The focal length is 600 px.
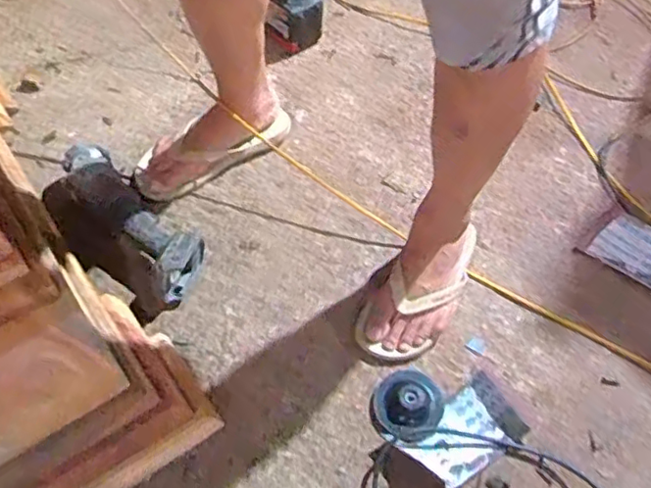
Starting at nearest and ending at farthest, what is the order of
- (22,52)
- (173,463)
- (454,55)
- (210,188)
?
(454,55) < (173,463) < (210,188) < (22,52)

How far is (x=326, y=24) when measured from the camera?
1.148 meters

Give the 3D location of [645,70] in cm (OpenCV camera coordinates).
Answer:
(59.6, -32.4, 111.7)

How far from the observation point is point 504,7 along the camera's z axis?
17.69 inches

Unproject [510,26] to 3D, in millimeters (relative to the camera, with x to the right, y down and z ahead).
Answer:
(143, -168, 464)

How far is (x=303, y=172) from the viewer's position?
957mm

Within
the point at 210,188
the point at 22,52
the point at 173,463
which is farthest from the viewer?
the point at 22,52

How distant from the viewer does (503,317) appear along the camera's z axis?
0.830m

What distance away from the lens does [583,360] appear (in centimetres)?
80.3

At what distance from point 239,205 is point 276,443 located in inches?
14.40

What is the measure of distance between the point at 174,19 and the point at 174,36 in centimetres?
5.7

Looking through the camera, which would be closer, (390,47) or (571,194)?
(571,194)

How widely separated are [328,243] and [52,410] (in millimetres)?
435

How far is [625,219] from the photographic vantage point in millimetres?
931

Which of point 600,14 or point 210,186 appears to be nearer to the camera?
point 210,186

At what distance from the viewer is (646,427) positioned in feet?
2.365

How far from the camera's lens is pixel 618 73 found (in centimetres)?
112.4

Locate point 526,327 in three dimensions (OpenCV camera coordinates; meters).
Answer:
(0.277, 0.115, 0.824)

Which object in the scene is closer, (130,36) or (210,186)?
(210,186)

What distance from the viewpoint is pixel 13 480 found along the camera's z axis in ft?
2.038

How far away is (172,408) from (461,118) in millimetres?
452

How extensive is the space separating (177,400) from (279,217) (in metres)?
0.326

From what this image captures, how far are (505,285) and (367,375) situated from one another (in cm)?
25.0
